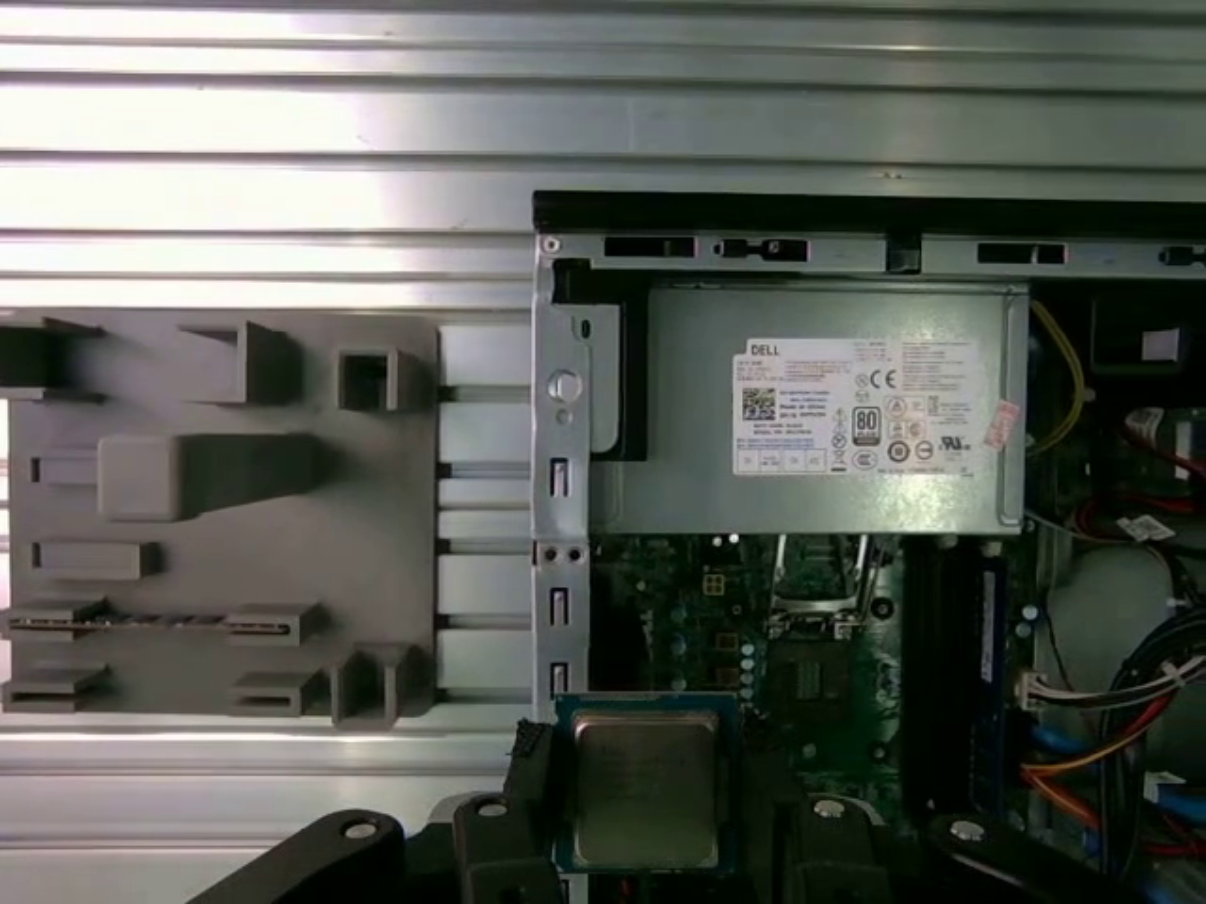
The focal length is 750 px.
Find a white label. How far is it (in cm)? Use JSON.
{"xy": [822, 405], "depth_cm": 23.3}
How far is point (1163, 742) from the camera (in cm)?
40.2
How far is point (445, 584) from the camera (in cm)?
39.1
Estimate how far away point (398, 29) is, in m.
0.380
